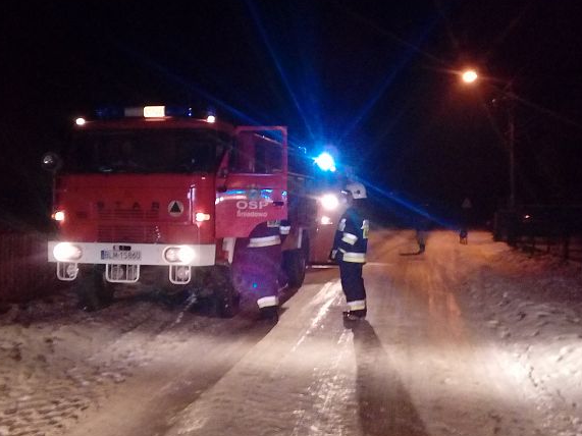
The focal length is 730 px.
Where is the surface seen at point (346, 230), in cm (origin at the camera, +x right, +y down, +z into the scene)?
(82, 19, 1089)

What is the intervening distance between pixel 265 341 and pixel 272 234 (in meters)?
2.11

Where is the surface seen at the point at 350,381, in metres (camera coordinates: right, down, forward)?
(0.61, 1.69, 7.54)

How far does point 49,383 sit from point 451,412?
159 inches

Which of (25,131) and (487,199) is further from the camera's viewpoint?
(487,199)

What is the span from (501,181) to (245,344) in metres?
57.1

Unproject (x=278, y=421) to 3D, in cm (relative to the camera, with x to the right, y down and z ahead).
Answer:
(-10, 173, 622)

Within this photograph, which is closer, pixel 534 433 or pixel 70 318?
pixel 534 433

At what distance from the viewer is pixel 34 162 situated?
20.5 meters

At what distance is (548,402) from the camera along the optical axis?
22.6 feet

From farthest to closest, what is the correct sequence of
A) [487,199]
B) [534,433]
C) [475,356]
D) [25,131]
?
[487,199]
[25,131]
[475,356]
[534,433]

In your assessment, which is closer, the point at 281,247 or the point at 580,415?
the point at 580,415

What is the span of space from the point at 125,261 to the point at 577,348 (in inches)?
238

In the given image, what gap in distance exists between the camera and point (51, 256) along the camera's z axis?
1068cm

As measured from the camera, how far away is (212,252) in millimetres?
10182

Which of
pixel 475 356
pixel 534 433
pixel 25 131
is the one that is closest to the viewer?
pixel 534 433

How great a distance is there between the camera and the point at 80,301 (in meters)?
11.4

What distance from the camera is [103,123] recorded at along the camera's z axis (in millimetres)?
10714

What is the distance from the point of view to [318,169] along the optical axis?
17.6 m

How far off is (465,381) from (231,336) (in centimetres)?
348

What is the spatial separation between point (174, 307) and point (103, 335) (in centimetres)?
223

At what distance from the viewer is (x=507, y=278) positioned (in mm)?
16289

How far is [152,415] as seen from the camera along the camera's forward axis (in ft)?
21.3
